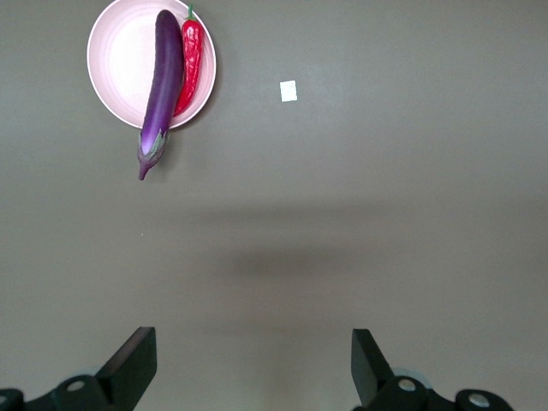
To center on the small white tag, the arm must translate right.
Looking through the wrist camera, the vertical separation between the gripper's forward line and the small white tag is 222 mm up.
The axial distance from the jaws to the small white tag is 380 mm.
